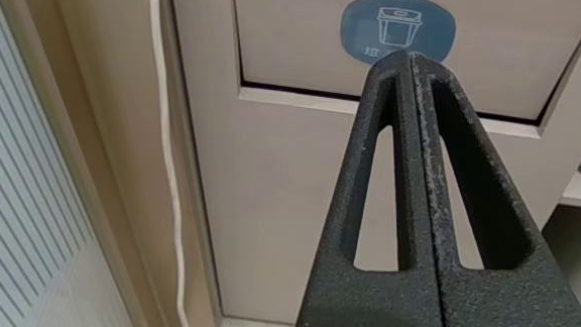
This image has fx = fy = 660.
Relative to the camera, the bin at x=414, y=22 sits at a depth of 0.56 meters.
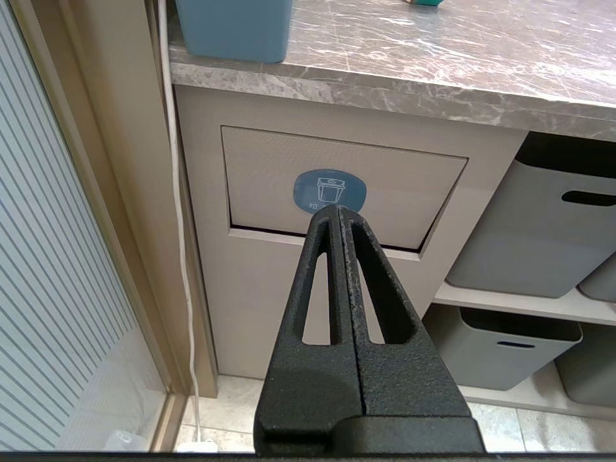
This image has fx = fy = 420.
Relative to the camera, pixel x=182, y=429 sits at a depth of 1.01 meters.
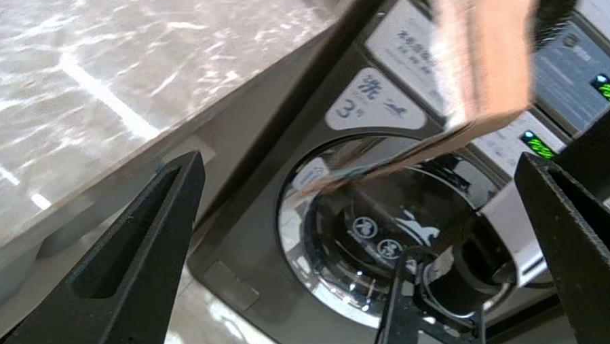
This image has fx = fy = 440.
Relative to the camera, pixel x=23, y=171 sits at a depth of 0.33 meters.
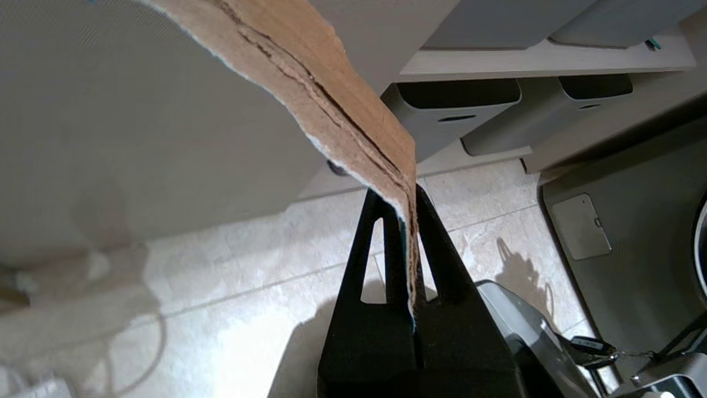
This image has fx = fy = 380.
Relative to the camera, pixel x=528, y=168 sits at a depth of 1.11 meters.
